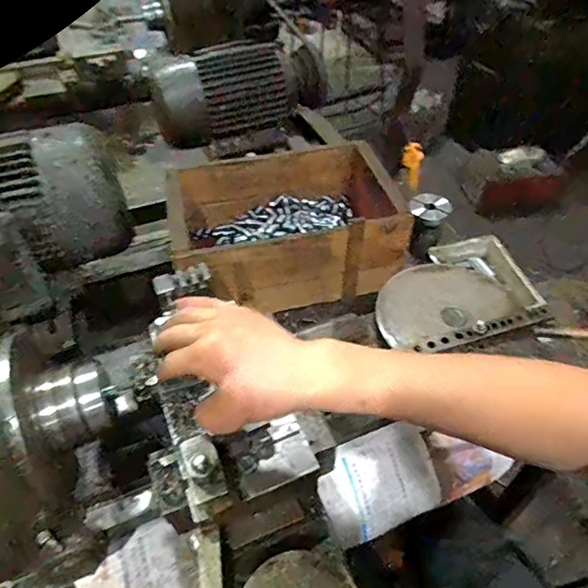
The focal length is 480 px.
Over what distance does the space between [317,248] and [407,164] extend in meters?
0.46

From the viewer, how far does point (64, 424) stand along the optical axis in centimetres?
41.1

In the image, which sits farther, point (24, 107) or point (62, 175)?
point (24, 107)

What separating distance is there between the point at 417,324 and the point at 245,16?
101.3cm

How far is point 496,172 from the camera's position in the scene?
221.8cm

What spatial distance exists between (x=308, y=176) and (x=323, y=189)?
3.9 centimetres

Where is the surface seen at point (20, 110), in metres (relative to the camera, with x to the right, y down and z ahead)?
(-0.661, -0.443, 1.164)

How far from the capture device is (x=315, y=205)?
91.1 cm

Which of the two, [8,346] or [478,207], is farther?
[478,207]

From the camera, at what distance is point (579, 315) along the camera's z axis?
1.75 m

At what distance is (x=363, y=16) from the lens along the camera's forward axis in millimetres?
2332

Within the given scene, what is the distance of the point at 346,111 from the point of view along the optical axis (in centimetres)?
253.3

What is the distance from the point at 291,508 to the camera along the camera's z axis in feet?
1.45

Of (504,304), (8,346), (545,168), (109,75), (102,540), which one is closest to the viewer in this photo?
(8,346)

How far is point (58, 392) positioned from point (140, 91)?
944mm

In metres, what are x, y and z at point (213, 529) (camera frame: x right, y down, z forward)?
(-0.068, 0.199, 0.406)

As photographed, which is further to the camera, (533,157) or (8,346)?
(533,157)

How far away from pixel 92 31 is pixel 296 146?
0.56 m

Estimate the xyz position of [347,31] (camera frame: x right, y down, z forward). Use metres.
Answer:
(0.268, -1.313, 2.413)

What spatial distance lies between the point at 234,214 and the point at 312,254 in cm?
25.5

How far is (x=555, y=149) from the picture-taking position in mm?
2022

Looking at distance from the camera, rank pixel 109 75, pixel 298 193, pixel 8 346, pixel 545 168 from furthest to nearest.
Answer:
pixel 545 168
pixel 109 75
pixel 298 193
pixel 8 346

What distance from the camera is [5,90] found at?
1140 mm
